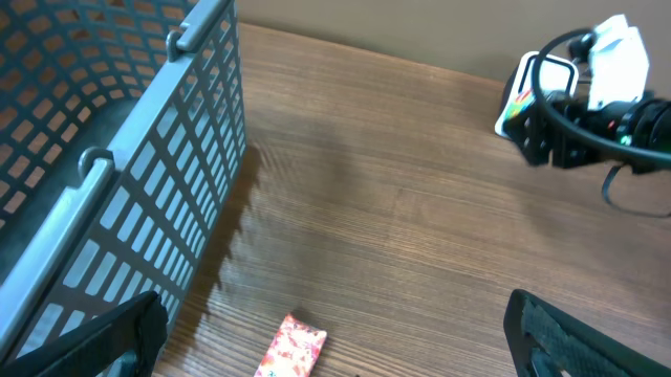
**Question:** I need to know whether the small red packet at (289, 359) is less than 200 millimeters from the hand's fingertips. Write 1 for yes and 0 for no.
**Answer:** 0

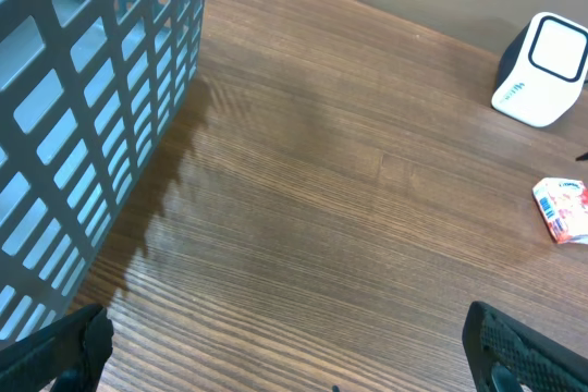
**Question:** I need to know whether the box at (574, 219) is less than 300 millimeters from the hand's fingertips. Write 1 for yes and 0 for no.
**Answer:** 0

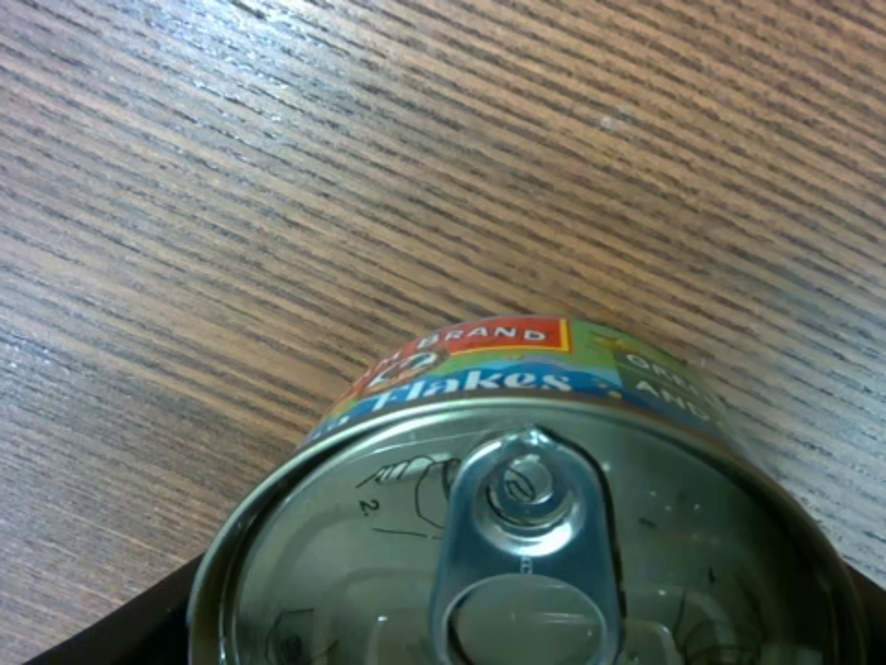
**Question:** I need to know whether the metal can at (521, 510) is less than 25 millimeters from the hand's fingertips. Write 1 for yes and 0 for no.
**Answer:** 0

